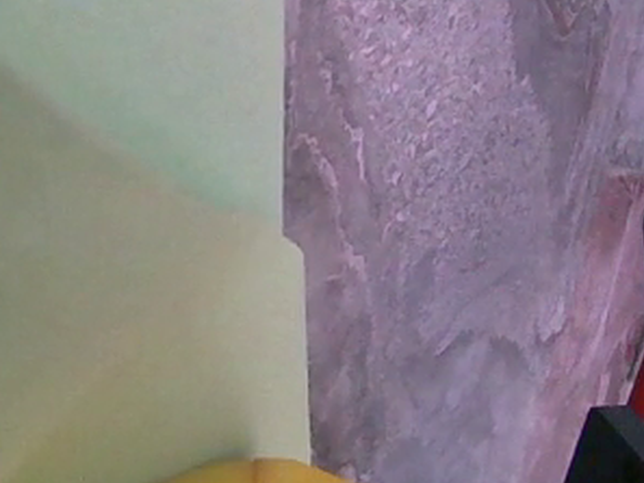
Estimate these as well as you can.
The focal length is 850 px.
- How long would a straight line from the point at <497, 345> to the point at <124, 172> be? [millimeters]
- 159 millimeters
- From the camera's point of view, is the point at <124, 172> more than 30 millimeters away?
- yes
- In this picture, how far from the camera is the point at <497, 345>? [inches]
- 8.4 inches
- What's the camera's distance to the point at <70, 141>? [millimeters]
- 62 millimeters
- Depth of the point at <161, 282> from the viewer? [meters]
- 0.075 meters
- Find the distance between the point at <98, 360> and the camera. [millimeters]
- 71 millimeters
